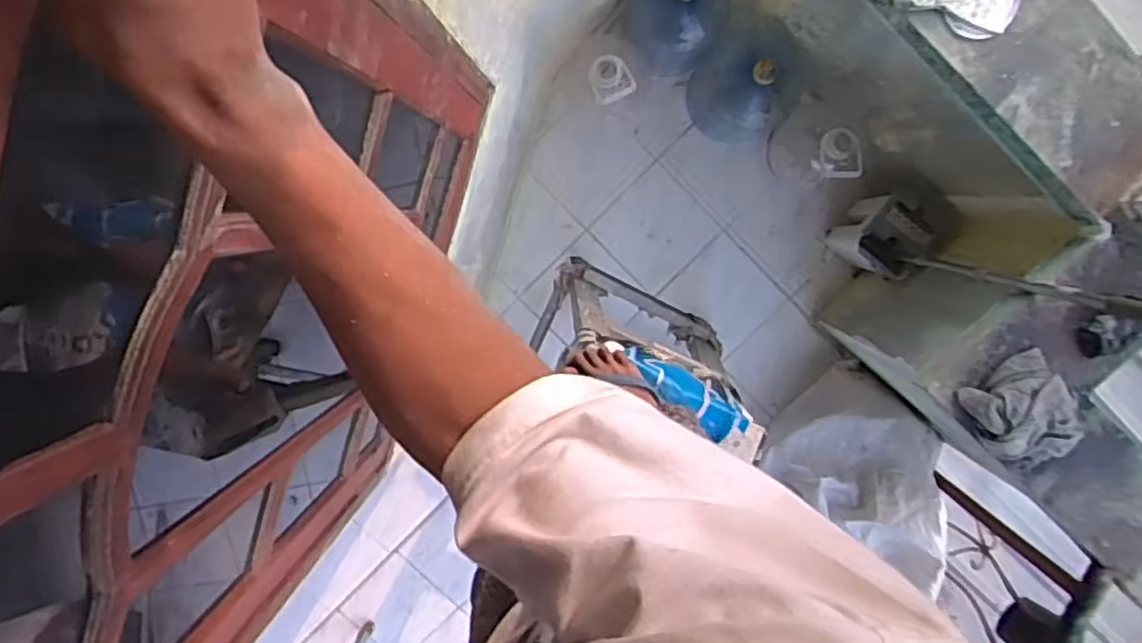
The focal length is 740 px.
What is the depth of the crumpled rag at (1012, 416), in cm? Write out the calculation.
Opposite edges: (1003, 361), (1062, 457)
Real size ≈ 18.6 cm
Size in the image = sqrt((1062 - 1003)^2 + (457 - 361)^2) = 113 px
Distance from the camera = focal length * real size / size in the image = 740 * 18.6 / 113 = 121.8 cm
